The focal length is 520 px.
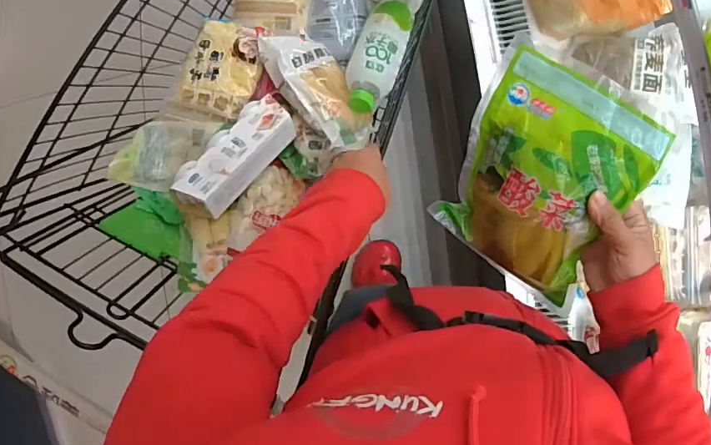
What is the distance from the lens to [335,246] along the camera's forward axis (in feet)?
1.666

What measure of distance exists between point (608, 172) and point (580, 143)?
0.117 feet

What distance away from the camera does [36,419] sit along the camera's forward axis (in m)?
0.896

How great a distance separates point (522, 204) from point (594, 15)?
0.536m

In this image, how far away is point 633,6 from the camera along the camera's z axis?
732 millimetres

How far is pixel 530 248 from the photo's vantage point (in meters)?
0.455

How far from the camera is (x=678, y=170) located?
2.602ft

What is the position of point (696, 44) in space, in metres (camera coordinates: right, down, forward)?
(0.486, -0.247, 0.583)

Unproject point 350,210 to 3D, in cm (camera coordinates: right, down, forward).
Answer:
(-0.5, -1.2, 52.4)

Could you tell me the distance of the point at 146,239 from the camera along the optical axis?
2.324ft

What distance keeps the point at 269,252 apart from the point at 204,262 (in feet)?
0.925

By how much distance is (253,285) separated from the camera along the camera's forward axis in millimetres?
436

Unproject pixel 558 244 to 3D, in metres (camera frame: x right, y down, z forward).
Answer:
(0.185, 0.021, 0.448)

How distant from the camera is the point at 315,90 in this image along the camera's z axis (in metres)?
0.809

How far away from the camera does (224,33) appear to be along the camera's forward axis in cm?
81.8
